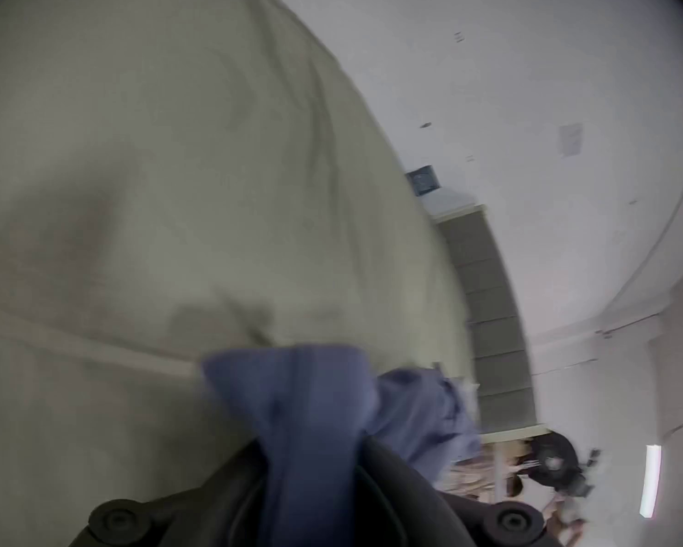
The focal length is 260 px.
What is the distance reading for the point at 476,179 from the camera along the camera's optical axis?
124.3 centimetres

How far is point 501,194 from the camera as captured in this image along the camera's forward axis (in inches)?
51.35

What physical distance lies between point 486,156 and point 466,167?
121mm

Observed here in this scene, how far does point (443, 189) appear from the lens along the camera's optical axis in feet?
4.32

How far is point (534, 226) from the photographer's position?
4.222ft

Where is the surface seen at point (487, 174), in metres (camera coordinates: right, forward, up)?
(0.772, 1.206, 0.536)

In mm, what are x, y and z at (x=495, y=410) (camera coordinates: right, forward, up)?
(652, 863, -539)

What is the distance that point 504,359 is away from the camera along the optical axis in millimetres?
947

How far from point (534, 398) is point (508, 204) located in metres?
1.09

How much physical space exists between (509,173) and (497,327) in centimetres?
81.9

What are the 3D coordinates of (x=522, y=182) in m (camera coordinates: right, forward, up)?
(1.023, 1.208, 0.538)

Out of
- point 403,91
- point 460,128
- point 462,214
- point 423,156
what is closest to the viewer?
point 403,91

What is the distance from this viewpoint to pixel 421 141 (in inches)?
42.28

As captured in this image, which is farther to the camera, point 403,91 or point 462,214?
point 462,214

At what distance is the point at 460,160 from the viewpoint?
114.9 centimetres

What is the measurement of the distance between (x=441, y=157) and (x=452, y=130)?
15.6cm

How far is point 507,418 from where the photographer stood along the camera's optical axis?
0.82 metres

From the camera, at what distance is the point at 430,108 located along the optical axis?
930 mm

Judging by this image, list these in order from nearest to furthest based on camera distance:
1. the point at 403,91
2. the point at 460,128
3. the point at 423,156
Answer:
the point at 403,91
the point at 460,128
the point at 423,156

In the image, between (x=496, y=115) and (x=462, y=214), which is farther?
(x=462, y=214)

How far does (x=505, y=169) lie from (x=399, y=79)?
2.438 ft

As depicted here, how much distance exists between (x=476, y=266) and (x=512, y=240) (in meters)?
0.37
